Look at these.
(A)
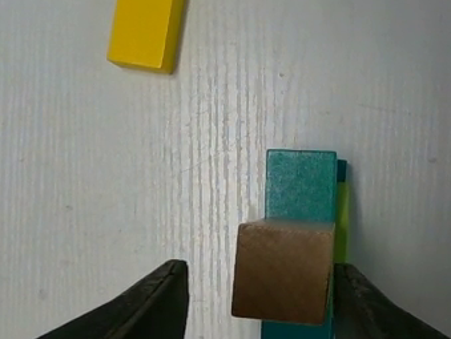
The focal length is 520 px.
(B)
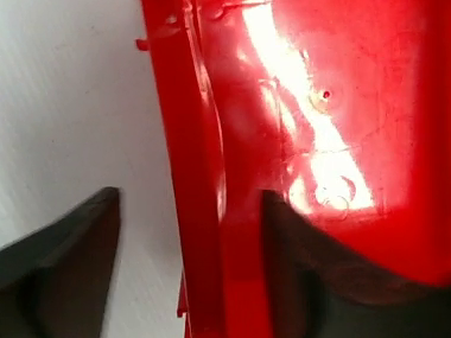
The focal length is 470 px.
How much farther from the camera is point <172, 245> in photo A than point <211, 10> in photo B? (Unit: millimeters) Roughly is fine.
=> 48 mm
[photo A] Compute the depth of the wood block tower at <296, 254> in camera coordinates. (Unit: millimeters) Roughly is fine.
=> 131 mm
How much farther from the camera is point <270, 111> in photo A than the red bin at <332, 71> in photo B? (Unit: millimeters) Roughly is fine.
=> 34 mm
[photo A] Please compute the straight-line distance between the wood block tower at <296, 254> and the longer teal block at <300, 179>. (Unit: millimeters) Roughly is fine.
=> 54 mm
